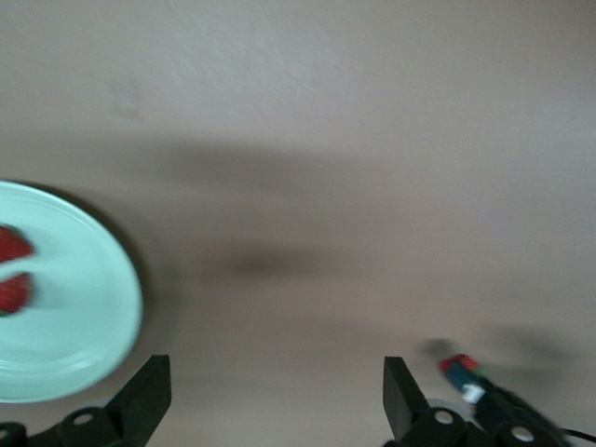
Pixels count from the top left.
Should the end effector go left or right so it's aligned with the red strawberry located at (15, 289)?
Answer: Left, I think.
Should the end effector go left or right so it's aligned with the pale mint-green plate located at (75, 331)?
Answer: Left, I think.
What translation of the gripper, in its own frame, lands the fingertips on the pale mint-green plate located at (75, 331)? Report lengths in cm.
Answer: Move 19.2 cm left, 4.4 cm down and 15.4 cm forward.
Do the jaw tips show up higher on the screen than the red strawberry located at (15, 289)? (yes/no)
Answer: No.
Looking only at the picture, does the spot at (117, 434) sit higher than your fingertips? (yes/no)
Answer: No.
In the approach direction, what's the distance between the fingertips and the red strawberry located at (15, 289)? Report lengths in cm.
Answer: Roughly 13.0 cm ahead of the tips.
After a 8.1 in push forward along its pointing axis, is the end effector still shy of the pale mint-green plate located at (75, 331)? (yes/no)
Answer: no
